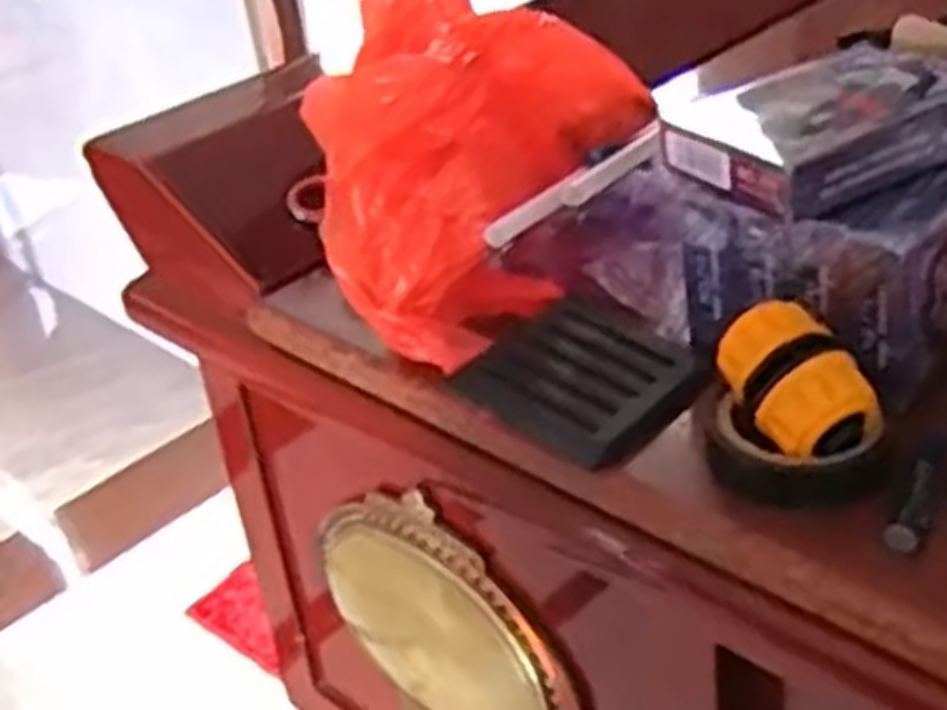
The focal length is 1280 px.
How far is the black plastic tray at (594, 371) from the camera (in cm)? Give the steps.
Edges: (501, 331), (665, 429)
Actual size ≈ 6.2 cm
Size in the image = sqrt((665 - 501)^2 + (429 - 331)^2) = 191 px
Distance from the camera = focal length * actual size / size in the image = 1280 * 6.2 / 191 = 41.5 cm
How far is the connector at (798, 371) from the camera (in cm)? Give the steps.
Edges: (750, 308), (844, 454)
Actual size ≈ 5.0 cm
Size in the image = sqrt((844 - 750)^2 + (454 - 308)^2) = 174 px
Distance from the camera = focal length * actual size / size in the image = 1280 * 5.0 / 174 = 36.8 cm
